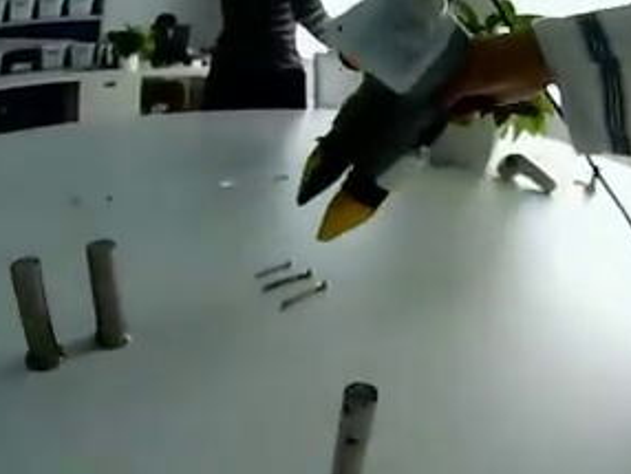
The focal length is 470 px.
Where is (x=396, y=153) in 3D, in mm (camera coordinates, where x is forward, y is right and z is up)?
(319, 55, 59)

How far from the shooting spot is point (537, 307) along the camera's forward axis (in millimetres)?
378

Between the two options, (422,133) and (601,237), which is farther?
(601,237)

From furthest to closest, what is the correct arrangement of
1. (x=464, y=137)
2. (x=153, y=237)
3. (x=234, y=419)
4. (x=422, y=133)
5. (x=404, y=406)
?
(x=464, y=137), (x=153, y=237), (x=422, y=133), (x=404, y=406), (x=234, y=419)

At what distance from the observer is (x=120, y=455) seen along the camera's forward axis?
19.4cm

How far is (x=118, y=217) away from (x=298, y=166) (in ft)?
1.059

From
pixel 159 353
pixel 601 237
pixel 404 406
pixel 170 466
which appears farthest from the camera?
pixel 601 237

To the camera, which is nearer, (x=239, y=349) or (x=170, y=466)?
(x=170, y=466)

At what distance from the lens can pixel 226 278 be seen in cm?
36.7

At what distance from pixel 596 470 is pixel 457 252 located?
0.960 ft

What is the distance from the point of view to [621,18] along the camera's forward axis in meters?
0.222

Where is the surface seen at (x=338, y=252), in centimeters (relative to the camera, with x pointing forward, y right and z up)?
(43.6, 2.2, -1.4)

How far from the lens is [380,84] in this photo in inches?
12.86

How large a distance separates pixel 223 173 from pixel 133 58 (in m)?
2.882

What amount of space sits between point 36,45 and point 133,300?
16.769 feet

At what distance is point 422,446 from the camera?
0.220 meters

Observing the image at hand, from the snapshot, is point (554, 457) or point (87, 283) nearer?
point (554, 457)

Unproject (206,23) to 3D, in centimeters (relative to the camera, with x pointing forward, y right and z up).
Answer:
(514.0, -136.2, 258.4)

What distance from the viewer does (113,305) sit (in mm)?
262

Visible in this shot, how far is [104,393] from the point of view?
23.1 cm

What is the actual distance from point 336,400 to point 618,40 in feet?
0.904

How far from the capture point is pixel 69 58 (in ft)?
13.983

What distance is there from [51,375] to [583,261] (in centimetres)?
55.8
